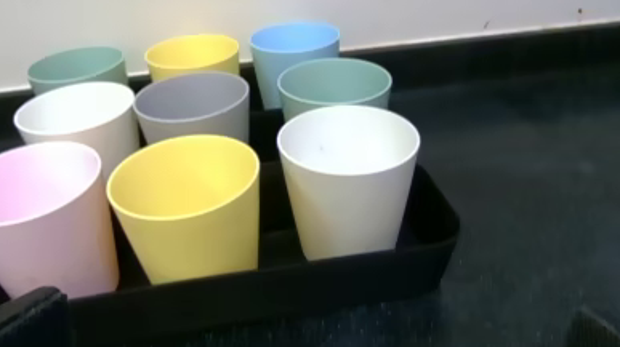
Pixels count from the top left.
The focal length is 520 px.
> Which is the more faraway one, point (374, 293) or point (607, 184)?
Probably point (607, 184).
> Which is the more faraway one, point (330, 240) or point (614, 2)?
Probably point (614, 2).
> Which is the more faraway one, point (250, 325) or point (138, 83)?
Probably point (138, 83).
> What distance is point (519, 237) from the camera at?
Looks like 33.9 centimetres.
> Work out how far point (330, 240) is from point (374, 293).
I get 3.9 centimetres.
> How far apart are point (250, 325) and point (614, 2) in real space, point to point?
That's roughly 50.2 centimetres.
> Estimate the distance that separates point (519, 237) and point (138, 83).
About 34.0 centimetres.
